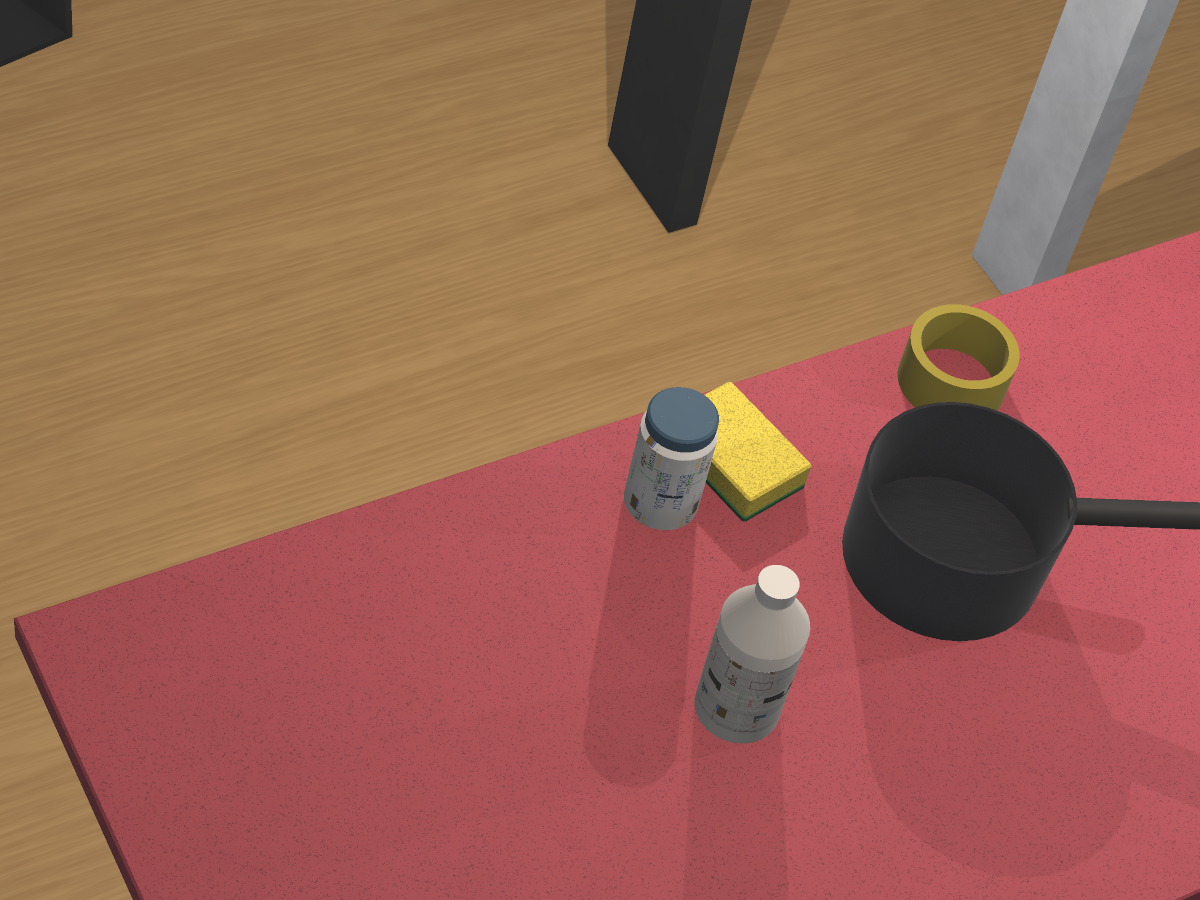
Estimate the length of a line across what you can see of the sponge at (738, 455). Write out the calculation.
Real size ≈ 7.4 cm
Endpoints: (708, 485), (771, 424)
Apparent size = √((771 - 708)² + (485 - 424)²) = 88 px
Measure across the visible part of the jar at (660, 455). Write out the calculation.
Real size ≈ 6.0 cm
Endpoints: (634, 449), (708, 467)
Apparent size = √((708 - 634)² + (467 - 449)²) = 76 px
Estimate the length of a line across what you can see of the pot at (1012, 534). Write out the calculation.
Real size ≈ 17.0 cm
Endpoints: (965, 640), (1052, 448)
Apparent size = √((1052 - 965)² + (640 - 448)²) = 211 px
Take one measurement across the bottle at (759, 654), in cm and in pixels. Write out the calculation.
Real size ≈ 6.5 cm
Endpoints: (712, 639), (797, 667)
Apparent size = √((797 - 712)² + (667 - 639)²) = 89 px
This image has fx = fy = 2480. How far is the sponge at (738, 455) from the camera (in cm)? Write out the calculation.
Depth = focal length × real size / apparent size = 2480 × 7.4 / 88 = 208.5 cm
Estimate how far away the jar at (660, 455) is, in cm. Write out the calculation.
Depth = focal length × real size / apparent size = 2480 × 6.0 / 76 = 195.8 cm
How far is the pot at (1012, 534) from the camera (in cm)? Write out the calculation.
Depth = focal length × real size / apparent size = 2480 × 17.0 / 211 = 199.8 cm
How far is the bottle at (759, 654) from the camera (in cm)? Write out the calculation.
Depth = focal length × real size / apparent size = 2480 × 6.5 / 89 = 181.1 cm
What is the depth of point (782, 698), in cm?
185.2
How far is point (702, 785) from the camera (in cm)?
185.4
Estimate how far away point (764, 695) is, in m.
1.83
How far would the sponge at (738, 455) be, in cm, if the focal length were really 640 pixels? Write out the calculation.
Depth = focal length × real size / apparent size = 640 × 7.4 / 88 = 53.8 cm
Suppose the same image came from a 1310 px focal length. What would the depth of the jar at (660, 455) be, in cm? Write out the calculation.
Depth = focal length × real size / apparent size = 1310 × 6.0 / 76 = 103.4 cm
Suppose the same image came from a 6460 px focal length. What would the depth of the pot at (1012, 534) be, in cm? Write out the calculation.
Depth = focal length × real size / apparent size = 6460 × 17.0 / 211 = 520.5 cm
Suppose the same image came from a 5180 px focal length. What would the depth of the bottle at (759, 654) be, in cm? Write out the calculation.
Depth = focal length × real size / apparent size = 5180 × 6.5 / 89 = 378.3 cm
